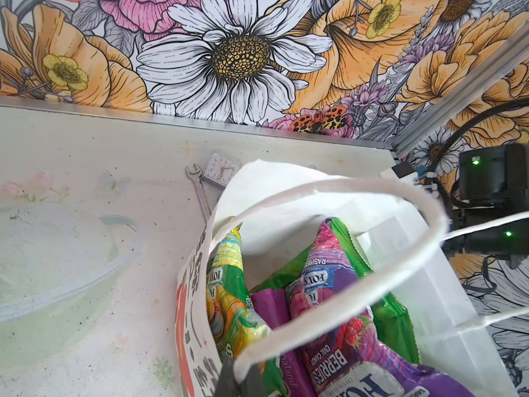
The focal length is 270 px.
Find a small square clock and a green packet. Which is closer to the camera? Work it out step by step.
Small square clock: pixel (222, 166), depth ≈ 48.0 cm
Green packet: pixel (395, 332), depth ≈ 22.7 cm
Compare the depths: 22.7 < 48.0
Closer: green packet
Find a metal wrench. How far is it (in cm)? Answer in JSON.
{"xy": [193, 174], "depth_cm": 47.4}
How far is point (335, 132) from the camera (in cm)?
70.3
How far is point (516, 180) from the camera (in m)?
0.299
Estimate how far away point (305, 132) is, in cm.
67.3
